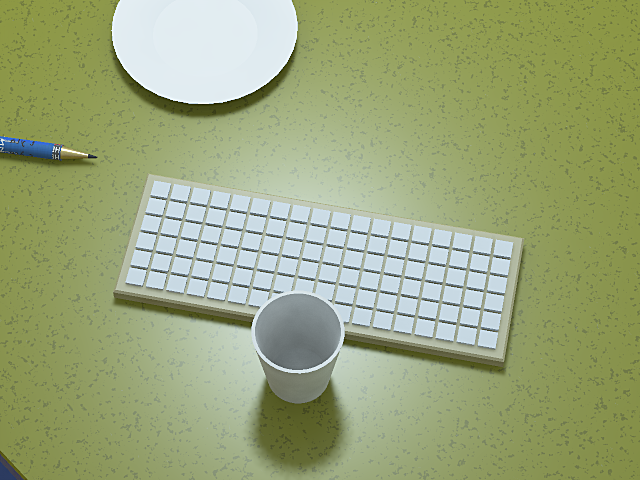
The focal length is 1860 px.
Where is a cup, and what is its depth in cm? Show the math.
Pixel: (298, 343)
Opposite edges: (283, 293), (321, 393)
Size in pixels = √((321 − 283)² + (393 − 293)²) = 107 px
Physical size ≈ 9.7 cm
Distance from the camera = focal length × physical size ÷ size in pixels = 1860 × 9.7 ÷ 107 = 168.6 cm
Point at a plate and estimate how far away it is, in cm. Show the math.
Pixel: (204, 45)
Opposite edges: (116, 52), (291, 52)
Size in pixels = 291 − 116 = 175 px
Physical size ≈ 17.1 cm
Distance from the camera = focal length × physical size ÷ size in pixels = 1860 × 17.1 ÷ 175 = 181.7 cm
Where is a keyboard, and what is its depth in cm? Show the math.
Pixel: (326, 258)
Opposite edges: (130, 235), (513, 302)
Size in pixels = √((513 − 130)² + (302 − 235)²) = 389 px
Physical size ≈ 35.7 cm
Distance from the camera = focal length × physical size ÷ size in pixels = 1860 × 35.7 ÷ 389 = 170.7 cm
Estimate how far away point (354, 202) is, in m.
1.751
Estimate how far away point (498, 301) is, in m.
1.680
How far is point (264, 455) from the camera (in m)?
1.621
